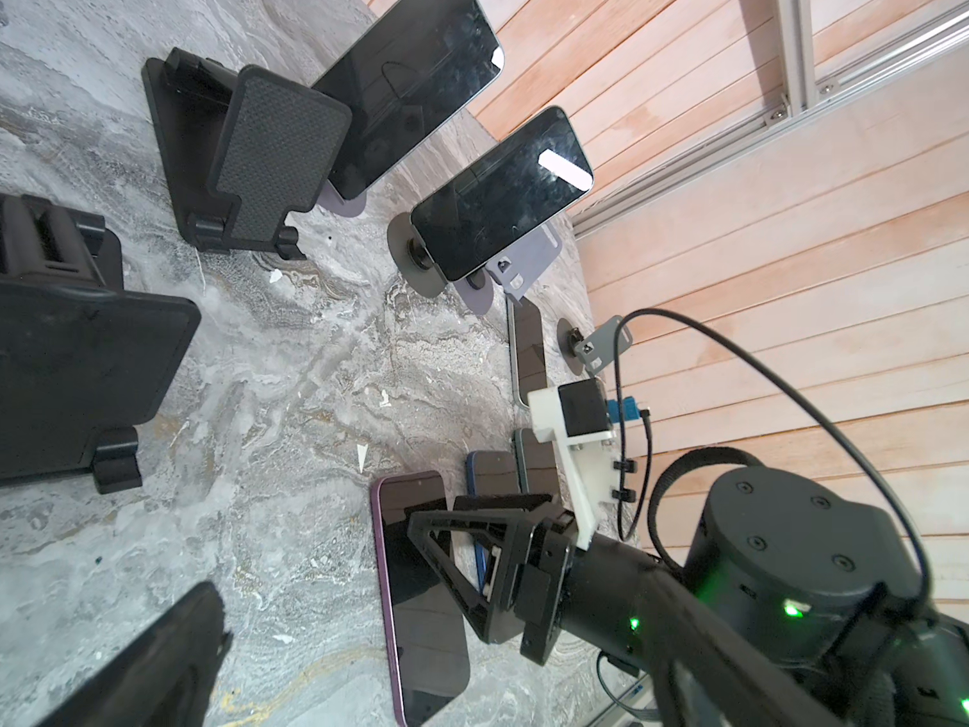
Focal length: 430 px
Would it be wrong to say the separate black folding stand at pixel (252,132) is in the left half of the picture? No
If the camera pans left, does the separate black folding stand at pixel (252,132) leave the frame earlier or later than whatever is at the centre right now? Later
